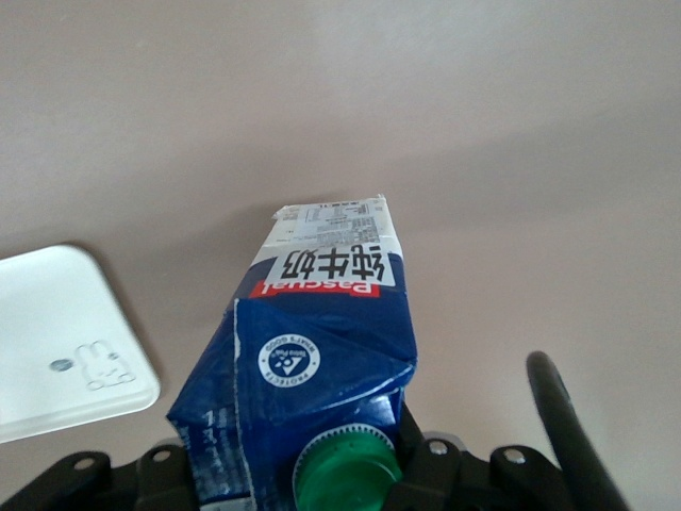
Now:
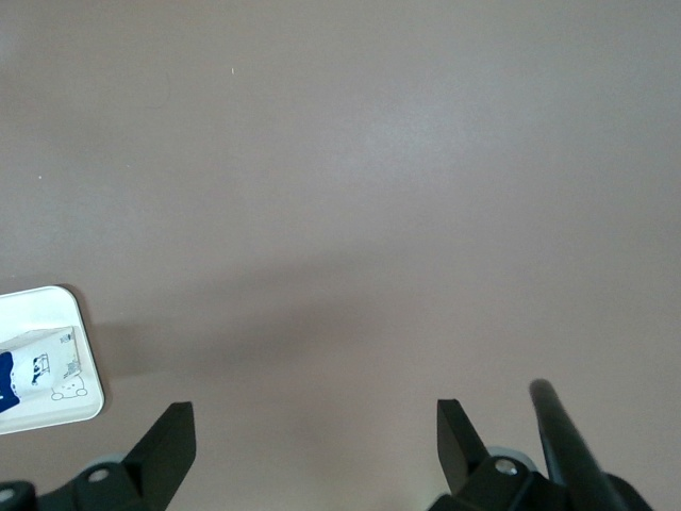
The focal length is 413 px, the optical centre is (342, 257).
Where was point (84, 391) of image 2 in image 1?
[130, 376]
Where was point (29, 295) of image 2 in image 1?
[24, 260]
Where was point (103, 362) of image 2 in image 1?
[149, 338]
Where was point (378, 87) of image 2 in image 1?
out of view
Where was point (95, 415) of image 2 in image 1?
[153, 402]
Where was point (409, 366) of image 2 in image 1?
[560, 309]
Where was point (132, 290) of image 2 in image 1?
[175, 240]
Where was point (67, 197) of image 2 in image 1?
[47, 105]
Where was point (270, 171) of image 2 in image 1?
[376, 38]
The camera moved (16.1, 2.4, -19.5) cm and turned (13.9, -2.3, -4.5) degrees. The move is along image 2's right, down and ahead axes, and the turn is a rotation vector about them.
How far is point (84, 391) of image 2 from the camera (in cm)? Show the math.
Same point in image 1: (130, 376)
Lens distortion: small
Corrected for the turn = (130, 376) rotated by (-13.9, 2.3, 4.5) degrees = (117, 472)
Parallax in y = 472 − 391 = 81 px
Pixels from centre = 472 − 257 = 215 px
Depth = (focal length × move down − pixels from centre × move ahead) ÷ parallax = (413 × 2.4 − 215 × (-19.5)) ÷ 81 = (991.2 − (-4192.5)) ÷ 81 = 5183.7 ÷ 81 = 64.0 cm
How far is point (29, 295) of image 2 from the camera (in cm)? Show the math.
Same point in image 1: (24, 260)
Lens distortion: small
Corrected for the turn = (24, 260) rotated by (-13.9, 2.3, 4.5) degrees = (39, 336)
Parallax in y = 336 − 295 = 41 px
Pixels from centre = 336 − 257 = 79 px
Depth = (focal length × move down − pixels from centre × move ahead) ÷ parallax = (413 × 2.4 − 79 × (-19.5)) ÷ 41 = (991.2 − (-1540.5)) ÷ 41 = 2531.7 ÷ 41 = 61.7 cm
